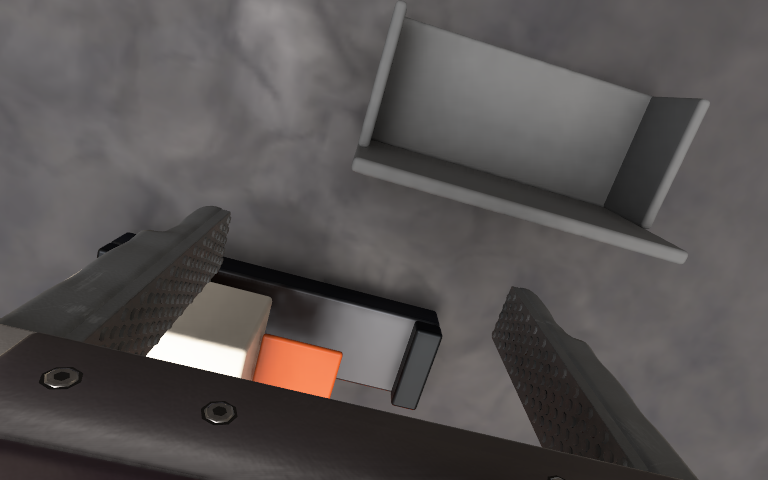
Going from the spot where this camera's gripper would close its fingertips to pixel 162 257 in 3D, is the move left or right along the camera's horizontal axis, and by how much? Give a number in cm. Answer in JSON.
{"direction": "left", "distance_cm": 5.3}

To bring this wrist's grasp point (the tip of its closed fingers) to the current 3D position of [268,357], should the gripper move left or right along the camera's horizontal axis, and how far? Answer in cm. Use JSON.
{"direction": "left", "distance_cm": 4.4}

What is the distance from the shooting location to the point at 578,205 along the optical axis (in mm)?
232

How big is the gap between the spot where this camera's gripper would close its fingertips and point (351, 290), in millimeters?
88

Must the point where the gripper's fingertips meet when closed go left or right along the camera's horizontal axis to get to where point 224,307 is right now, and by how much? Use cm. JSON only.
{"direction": "left", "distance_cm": 6.3}

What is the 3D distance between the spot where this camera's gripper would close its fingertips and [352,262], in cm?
8.4

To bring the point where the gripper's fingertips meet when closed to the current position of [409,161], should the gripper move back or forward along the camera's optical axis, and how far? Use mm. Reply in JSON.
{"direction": "forward", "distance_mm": 21}

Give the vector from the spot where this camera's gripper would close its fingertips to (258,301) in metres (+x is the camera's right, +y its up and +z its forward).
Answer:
(-0.051, -0.014, 0.033)

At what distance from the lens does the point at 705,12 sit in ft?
0.756

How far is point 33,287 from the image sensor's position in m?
0.270

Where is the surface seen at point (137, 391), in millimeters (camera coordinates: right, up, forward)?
(-33, -20, 64)

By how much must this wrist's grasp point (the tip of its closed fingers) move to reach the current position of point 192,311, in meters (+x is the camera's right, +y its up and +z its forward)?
(-0.073, -0.015, 0.010)

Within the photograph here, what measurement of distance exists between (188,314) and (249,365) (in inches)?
1.32

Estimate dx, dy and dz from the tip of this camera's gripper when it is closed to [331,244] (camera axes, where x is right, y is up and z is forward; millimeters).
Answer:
(-23, 12, 80)

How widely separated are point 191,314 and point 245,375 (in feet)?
0.110

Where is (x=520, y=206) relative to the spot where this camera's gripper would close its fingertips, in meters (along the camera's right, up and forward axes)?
(0.059, 0.027, -0.003)

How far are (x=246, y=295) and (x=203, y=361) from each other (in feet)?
0.147

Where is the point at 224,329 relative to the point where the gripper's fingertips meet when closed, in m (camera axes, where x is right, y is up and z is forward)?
(-0.057, -0.021, 0.004)

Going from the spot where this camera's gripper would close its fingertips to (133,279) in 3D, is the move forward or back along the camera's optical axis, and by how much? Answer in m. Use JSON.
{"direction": "back", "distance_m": 0.074}

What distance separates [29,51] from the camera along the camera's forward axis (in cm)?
23.1
